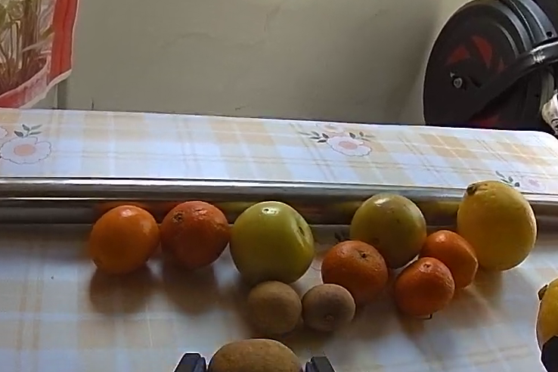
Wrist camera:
**Question:** Is the exercise bike at pixel (503, 66) most distant from the right or left edge of the photo? Return JSON.
**Answer:** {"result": "left"}

**Question:** From the camera's view, which side of the exercise bike at pixel (503, 66) faces away from the small brown kiwi at pixel (327, 302), right or left, so a sideways reach there won't hit the small brown kiwi at pixel (327, 302)? Return JSON.
**Answer:** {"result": "right"}

**Question:** Suppose a depth-based mist overlay is applied to the picture. Which of the exercise bike at pixel (503, 66) or the small brown kiwi at pixel (327, 302) would be hidden more by the mist? Return JSON.
**Answer:** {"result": "the exercise bike"}

**Question:** Is the sign of range_to(the small brown kiwi at pixel (327, 302)) minus range_to(the exercise bike at pixel (503, 66)) positive or negative? Return JSON.
**Answer:** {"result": "negative"}

